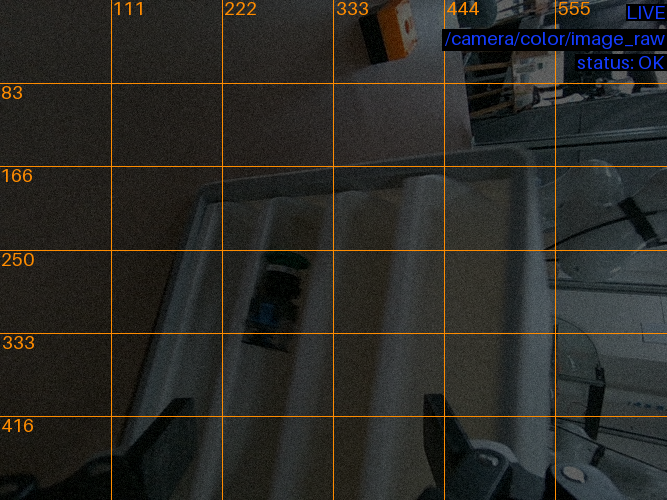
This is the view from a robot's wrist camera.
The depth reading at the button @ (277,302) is thirty-two centimetres.
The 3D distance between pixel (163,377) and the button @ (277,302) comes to thirteen centimetres.
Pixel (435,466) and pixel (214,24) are forty-three centimetres apart.
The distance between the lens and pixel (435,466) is thirteen centimetres.
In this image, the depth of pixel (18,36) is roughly twenty-six centimetres.
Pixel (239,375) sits thirty-two centimetres from the camera.
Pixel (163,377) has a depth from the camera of thirty-four centimetres.
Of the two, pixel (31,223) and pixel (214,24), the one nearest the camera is pixel (31,223).
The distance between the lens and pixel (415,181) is twenty-seven centimetres.
